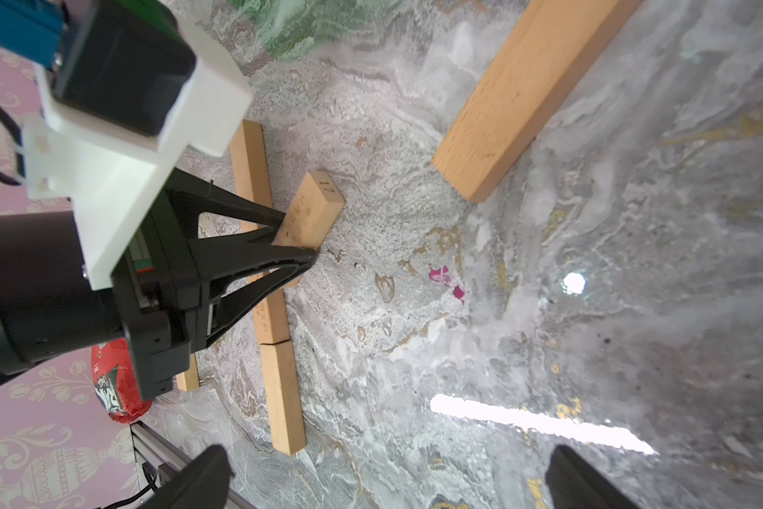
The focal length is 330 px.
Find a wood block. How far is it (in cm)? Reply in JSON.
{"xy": [317, 204], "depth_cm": 18.8}
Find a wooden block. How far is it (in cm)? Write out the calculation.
Pixel: (568, 25)
Opposite edges: (499, 50), (563, 100)
Size in pixels = sqrt((563 - 499)^2 + (100 - 50)^2) = 81 px
Actual size ≈ 2.7 cm
Depth = focal length * actual size / size in pixels = 330 * 2.7 / 81 = 11.0 cm
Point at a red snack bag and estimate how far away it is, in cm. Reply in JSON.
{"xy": [115, 380], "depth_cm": 48.9}
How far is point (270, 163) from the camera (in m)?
0.239
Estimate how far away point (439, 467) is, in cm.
16.8
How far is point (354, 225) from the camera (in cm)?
19.0
